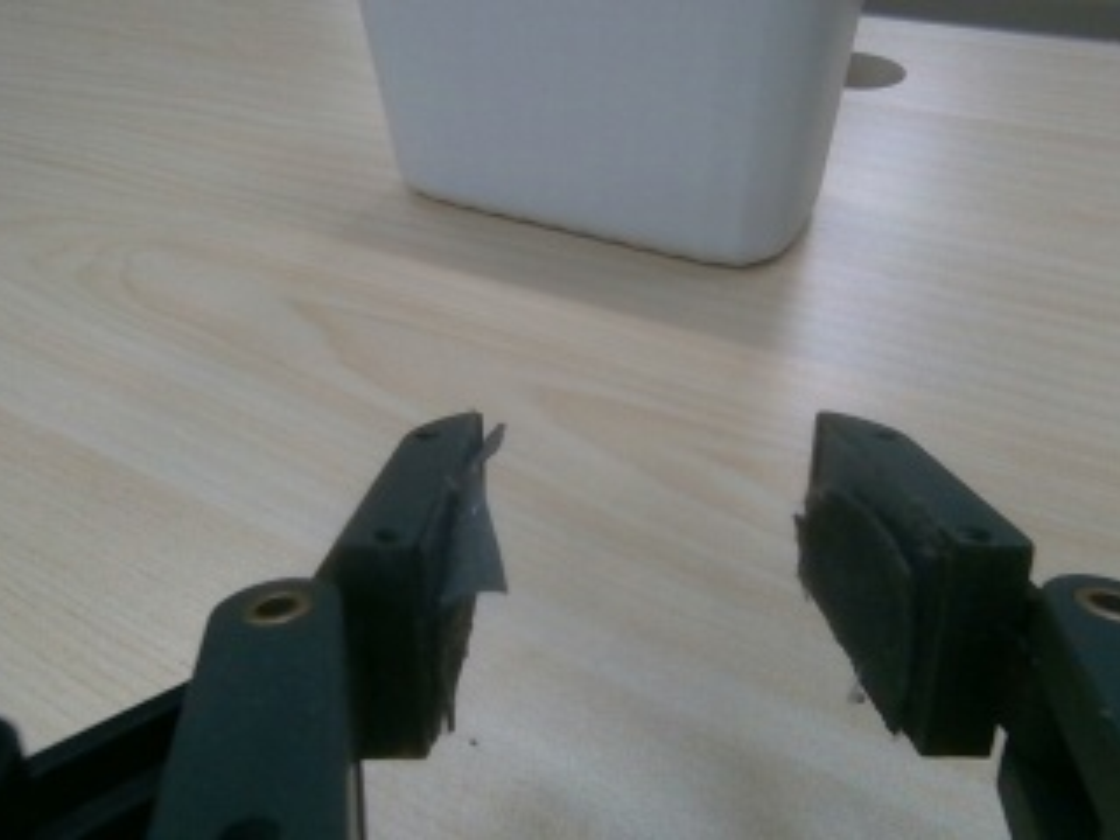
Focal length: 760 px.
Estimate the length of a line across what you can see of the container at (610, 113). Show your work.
Physical size ≈ 14.1 cm
Opposite edges: (390, 133), (831, 133)
Apparent size = 831 - 390 = 441 px
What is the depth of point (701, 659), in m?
0.14
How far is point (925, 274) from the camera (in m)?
0.23
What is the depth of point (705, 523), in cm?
16.4
